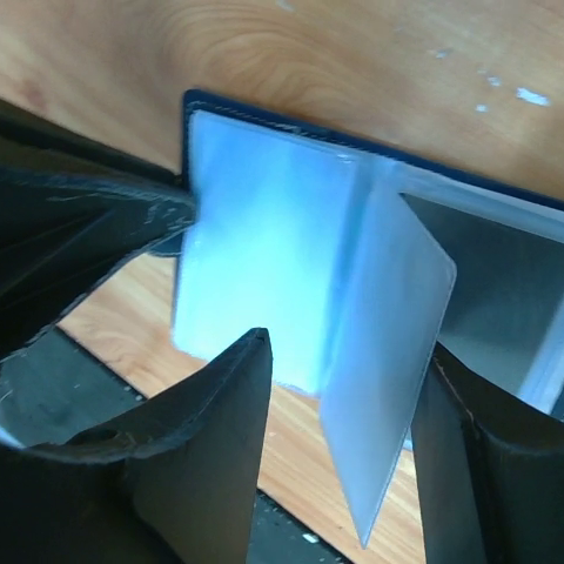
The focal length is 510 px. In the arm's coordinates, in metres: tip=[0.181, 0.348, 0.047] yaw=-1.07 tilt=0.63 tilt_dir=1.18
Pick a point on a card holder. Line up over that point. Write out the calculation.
Card holder: pixel (361, 249)
Going straight down, the gripper lands at: (349, 307)
Gap right in the picture ≈ 0.003 m
Gap up in the picture ≈ 0.019 m
Picture right, in the arm's axes = (cos(yaw), sin(yaw)) = (cos(-1.07), sin(-1.07)) = (0.480, -0.877)
Picture up, in the arm's axes = (-sin(yaw), cos(yaw)) = (0.877, 0.480)
Move = gap right × picture right + gap up × picture up = 0.003 × (0.480, -0.877) + 0.019 × (0.877, 0.480) = (0.018, 0.006) m
New position = tip + move = (0.181, 0.348) + (0.018, 0.006) = (0.199, 0.354) m
Length of the move = √(0.018² + 0.006²) = 0.019 m
Lined up before the move (within 0.02 m)? 0.019 < 0.02, so yes
